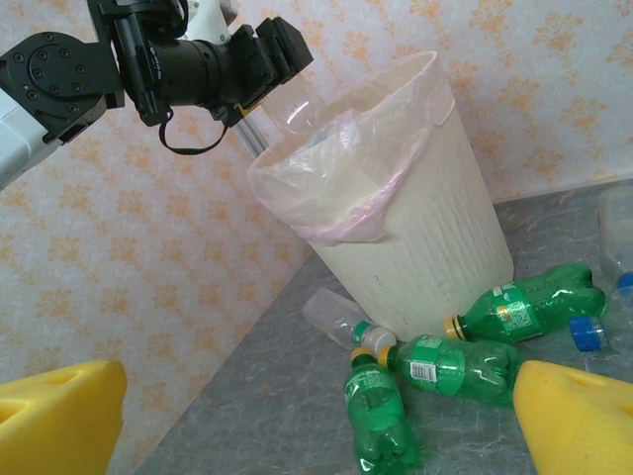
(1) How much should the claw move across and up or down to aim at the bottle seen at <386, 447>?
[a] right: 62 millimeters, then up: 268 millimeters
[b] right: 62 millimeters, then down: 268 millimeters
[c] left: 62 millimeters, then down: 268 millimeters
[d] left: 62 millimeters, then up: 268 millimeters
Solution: b
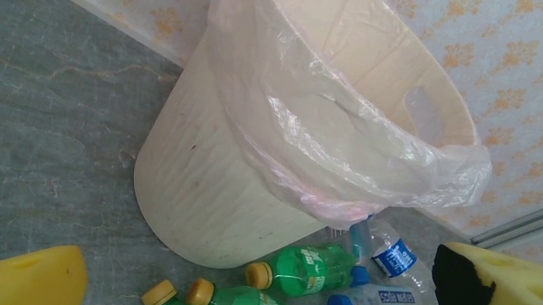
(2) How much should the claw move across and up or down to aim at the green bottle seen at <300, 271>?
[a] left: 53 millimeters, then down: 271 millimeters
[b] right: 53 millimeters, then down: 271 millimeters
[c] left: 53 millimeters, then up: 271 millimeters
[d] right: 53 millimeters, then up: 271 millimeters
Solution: b
